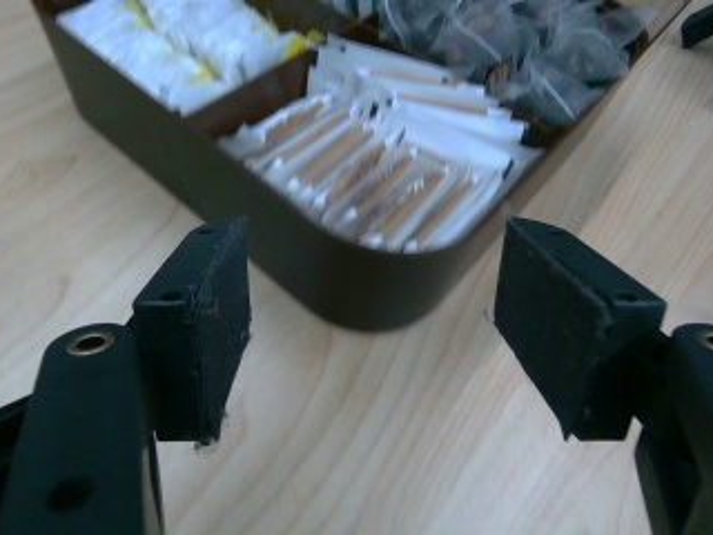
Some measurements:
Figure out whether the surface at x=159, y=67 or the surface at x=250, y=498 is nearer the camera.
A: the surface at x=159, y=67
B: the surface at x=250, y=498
B

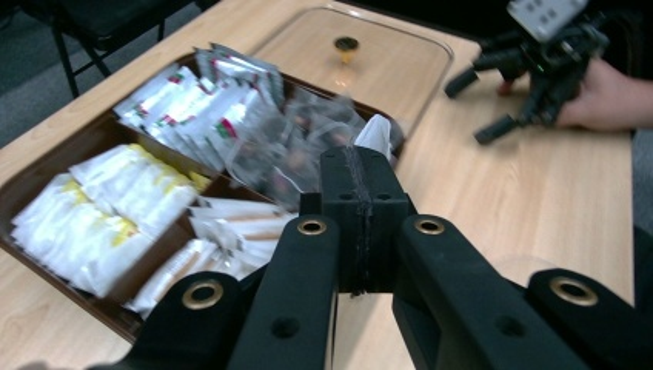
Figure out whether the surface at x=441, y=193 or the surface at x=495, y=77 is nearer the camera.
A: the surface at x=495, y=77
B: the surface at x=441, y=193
B

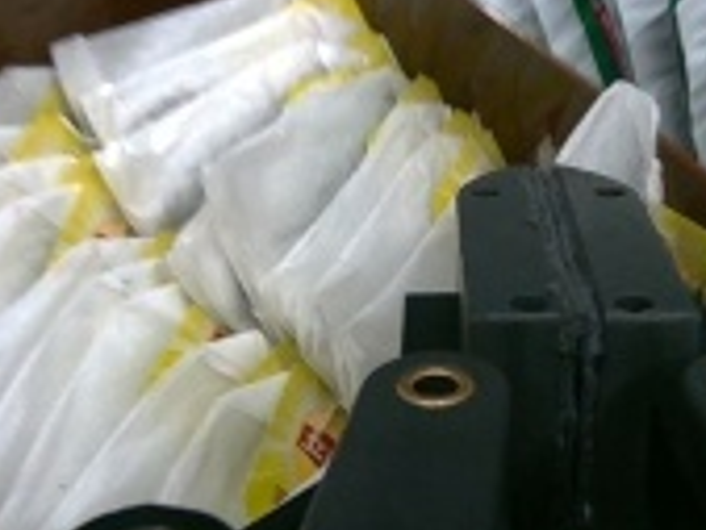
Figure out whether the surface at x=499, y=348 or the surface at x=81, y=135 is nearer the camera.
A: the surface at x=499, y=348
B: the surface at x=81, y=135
A

